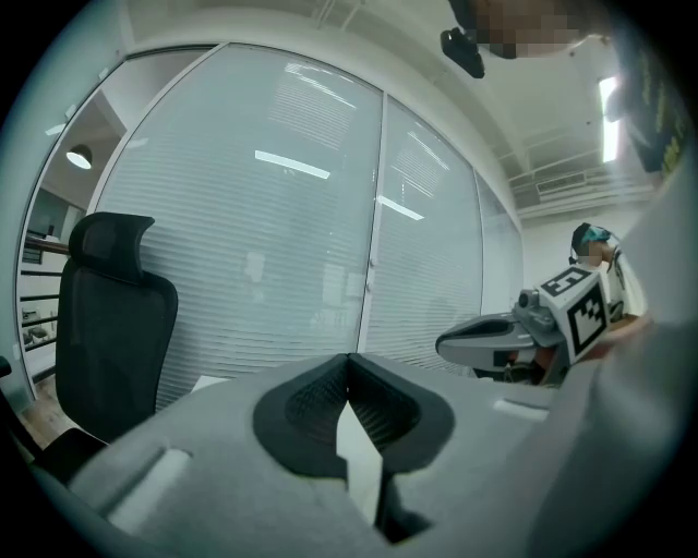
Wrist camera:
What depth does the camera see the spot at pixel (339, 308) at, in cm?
56.5 cm
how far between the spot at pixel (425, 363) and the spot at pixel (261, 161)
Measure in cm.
114.1 cm
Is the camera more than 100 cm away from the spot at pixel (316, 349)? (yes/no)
no
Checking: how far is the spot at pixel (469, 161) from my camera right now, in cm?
116.5 cm
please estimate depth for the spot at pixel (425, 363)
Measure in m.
0.768 m
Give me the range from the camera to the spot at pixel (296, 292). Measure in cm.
50.2 cm
